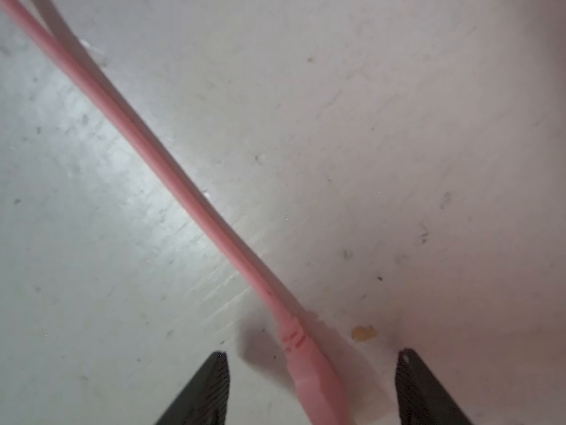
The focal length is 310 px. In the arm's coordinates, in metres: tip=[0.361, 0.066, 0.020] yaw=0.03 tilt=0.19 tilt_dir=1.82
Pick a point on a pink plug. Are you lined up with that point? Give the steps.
Pink plug: at (319, 394)
Spot straight below the gripper: (309, 362)
Error right in the picture ~ 0.003 m
Error up in the picture ~ -0.008 m
Picture right, in the arm's axes = (cos(yaw), sin(yaw)) = (cos(0.03), sin(0.03)) = (1.000, 0.030)
Picture up, in the arm's axes = (-sin(yaw), cos(yaw)) = (-0.030, 1.000)
Move = error right * picture right + error up * picture up = 0.003 * (1.000, 0.030) + (-0.008) * (-0.030, 1.000) = (0.003, -0.008) m
New position = tip + move = (0.361, 0.066) + (0.003, -0.008) = (0.364, 0.058) m
Distance to move = sqrt(0.003**2 + (-0.008)**2) = 0.009 m
Lined up (within 0.02 m)? 0.009 < 0.02, so yes
